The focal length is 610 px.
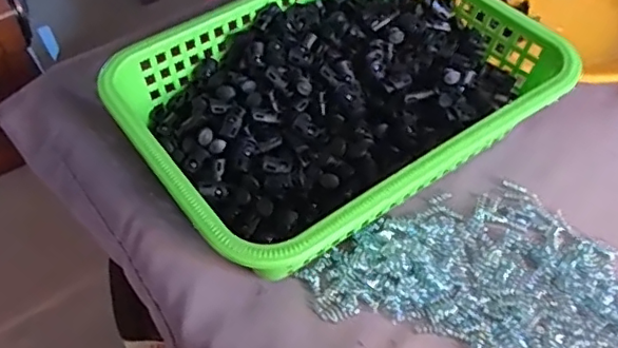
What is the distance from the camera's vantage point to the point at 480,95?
45.5 centimetres

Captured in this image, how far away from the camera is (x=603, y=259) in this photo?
431mm

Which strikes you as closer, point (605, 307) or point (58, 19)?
point (605, 307)

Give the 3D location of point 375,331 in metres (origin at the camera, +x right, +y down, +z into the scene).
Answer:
(0.041, 0.100, 0.391)

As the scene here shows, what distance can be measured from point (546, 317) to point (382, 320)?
10.2cm

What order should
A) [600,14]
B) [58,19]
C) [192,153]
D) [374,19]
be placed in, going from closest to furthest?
1. [192,153]
2. [374,19]
3. [600,14]
4. [58,19]

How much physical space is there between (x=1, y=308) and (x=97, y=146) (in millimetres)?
1055

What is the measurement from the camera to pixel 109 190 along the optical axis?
0.448 meters

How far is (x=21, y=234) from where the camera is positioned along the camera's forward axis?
1231 millimetres

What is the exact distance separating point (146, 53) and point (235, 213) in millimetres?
141

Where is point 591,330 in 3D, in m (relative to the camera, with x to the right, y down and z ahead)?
(0.173, 0.097, 0.395)

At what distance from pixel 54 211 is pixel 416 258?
3.405 ft

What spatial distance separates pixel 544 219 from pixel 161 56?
305 millimetres

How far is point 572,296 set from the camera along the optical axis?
41.0cm

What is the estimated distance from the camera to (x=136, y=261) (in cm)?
42.7

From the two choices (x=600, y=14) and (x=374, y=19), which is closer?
(x=374, y=19)

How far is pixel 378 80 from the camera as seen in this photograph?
0.460 metres

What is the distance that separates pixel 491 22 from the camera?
0.494 m

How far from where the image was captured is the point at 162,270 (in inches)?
16.27

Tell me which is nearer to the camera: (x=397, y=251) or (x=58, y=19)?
(x=397, y=251)

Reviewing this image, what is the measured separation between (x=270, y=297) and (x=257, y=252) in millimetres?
80

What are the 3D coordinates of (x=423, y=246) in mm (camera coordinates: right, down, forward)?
(77, 49, 426)

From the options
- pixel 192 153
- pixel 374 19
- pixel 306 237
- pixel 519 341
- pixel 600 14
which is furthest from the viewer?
pixel 600 14
